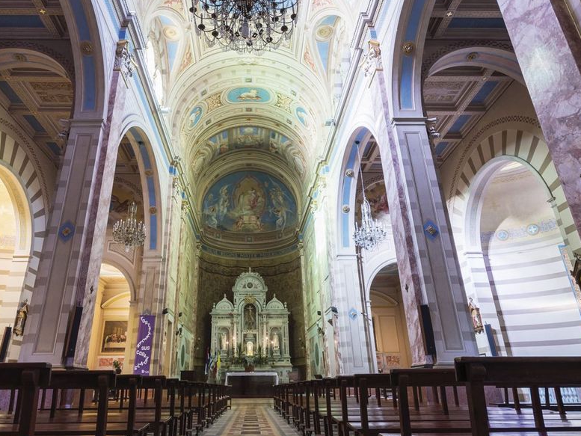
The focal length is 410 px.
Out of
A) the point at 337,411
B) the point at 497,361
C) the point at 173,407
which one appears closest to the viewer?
the point at 497,361

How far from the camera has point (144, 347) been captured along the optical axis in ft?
36.4

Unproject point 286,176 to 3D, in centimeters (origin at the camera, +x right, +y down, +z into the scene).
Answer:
(-28, -220, 2125)

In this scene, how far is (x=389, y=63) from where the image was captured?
7.65 m

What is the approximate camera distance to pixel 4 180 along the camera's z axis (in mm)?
10717

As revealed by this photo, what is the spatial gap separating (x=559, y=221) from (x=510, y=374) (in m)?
9.69

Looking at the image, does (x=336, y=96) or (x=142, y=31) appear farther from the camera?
(x=336, y=96)

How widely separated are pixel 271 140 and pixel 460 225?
1010 cm

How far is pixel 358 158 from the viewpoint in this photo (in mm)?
11864

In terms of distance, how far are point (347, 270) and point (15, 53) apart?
10133 mm

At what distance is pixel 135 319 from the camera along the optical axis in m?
12.8

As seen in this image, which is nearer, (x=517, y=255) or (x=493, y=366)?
(x=493, y=366)

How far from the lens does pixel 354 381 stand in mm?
3344

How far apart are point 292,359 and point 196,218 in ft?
27.4

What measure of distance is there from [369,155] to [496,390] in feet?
26.8

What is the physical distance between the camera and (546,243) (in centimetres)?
1338

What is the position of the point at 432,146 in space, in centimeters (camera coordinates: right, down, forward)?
(244, -126, 741)

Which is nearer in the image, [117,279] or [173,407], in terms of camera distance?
[173,407]

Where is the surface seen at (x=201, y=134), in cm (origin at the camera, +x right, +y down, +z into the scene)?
(-383, -354, 1704)

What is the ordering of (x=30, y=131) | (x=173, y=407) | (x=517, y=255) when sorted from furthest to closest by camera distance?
1. (x=517, y=255)
2. (x=30, y=131)
3. (x=173, y=407)

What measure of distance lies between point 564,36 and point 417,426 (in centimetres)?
323

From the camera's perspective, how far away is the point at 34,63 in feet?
26.2

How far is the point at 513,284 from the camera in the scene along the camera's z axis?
13327 mm
